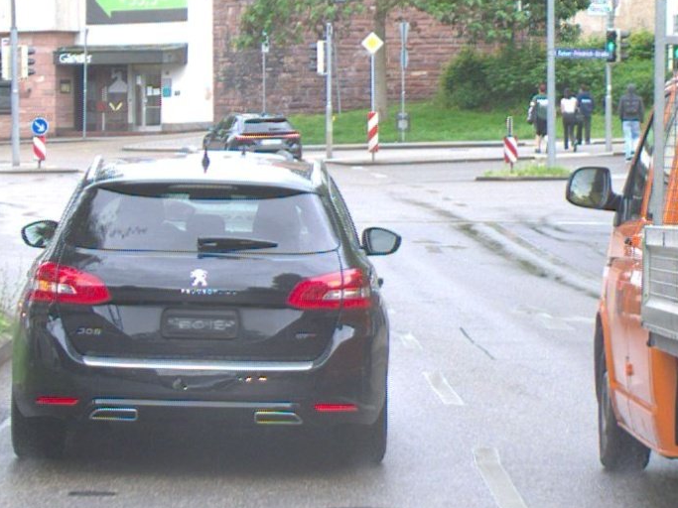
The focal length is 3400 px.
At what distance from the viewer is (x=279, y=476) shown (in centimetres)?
1559

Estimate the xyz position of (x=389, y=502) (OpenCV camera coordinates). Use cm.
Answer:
(22, 107, 1473)

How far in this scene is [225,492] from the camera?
14.9 metres

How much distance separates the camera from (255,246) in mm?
15023

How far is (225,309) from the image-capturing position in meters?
14.7

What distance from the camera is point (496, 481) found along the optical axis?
51.9ft

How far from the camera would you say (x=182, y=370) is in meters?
14.8

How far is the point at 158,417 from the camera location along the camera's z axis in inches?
579

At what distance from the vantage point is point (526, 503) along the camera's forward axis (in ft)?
49.3

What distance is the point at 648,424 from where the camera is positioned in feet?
50.3
